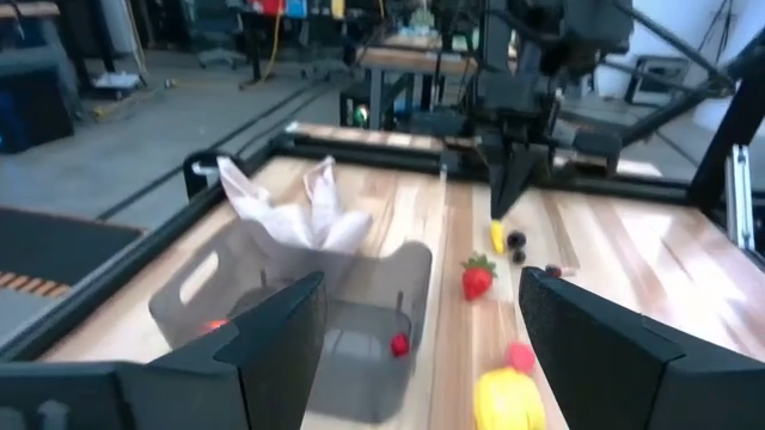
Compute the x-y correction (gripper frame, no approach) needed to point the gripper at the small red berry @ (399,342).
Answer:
It's 0.1 centimeters right and 15.7 centimeters down.
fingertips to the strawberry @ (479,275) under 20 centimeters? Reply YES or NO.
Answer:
NO
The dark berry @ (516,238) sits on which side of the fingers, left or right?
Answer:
Hmm, right.
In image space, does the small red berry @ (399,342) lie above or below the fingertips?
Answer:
In the frame, the small red berry @ (399,342) is below the fingertips.
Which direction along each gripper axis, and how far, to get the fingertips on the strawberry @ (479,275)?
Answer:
Go 8.7 centimeters right, 13.9 centimeters down and 26.6 centimeters forward.
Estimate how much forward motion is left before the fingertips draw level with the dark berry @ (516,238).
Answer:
35.7 centimeters or so.
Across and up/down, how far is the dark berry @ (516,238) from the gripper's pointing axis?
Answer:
The alignment correction needed for the dark berry @ (516,238) in the gripper frame is 15.4 centimeters right and 13.5 centimeters down.
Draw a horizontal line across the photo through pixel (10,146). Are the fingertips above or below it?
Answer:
In the photo, the fingertips are below pixel (10,146).
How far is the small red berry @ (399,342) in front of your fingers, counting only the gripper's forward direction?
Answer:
Roughly 17.9 centimeters ahead of the tips.
